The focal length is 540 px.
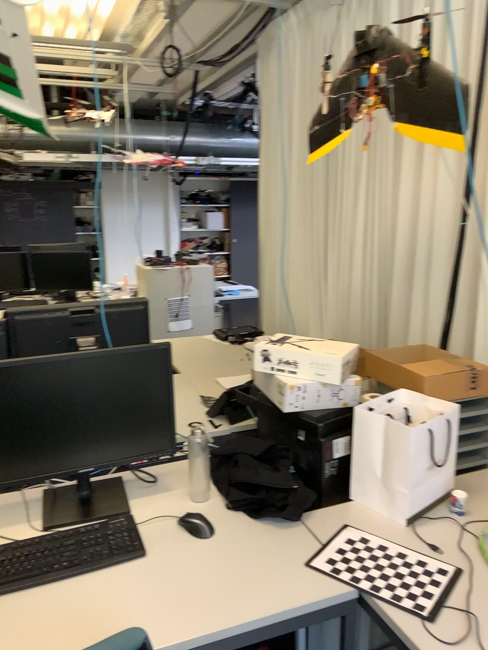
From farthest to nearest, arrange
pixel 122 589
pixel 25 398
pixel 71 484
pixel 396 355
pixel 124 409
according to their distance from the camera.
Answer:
pixel 396 355
pixel 71 484
pixel 124 409
pixel 25 398
pixel 122 589

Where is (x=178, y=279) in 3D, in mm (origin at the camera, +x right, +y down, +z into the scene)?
(-564, -334, 4688)

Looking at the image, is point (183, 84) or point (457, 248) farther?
point (183, 84)

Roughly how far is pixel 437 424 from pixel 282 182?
243cm

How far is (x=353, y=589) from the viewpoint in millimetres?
1277

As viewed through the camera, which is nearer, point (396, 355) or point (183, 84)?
point (396, 355)

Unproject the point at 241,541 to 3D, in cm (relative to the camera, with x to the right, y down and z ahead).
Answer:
(0, 60, 146)

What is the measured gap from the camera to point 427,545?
1428 mm

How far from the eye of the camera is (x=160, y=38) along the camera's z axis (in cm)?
399

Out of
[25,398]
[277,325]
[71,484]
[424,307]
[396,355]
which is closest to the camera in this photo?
[25,398]

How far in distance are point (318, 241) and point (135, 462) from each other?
2050 millimetres

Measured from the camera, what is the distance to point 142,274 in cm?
462

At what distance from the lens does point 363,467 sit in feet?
5.30

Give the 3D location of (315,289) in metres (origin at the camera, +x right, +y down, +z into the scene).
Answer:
(0.46, -0.18, 3.45)

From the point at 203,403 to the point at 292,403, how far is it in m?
0.91

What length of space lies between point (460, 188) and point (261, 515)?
152 centimetres

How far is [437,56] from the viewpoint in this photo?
204 centimetres

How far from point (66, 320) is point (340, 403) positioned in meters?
1.15

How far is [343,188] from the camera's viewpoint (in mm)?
2975

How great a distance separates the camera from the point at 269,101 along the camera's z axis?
3.76m

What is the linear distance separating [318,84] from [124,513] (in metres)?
2.59

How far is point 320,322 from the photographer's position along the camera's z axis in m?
3.40
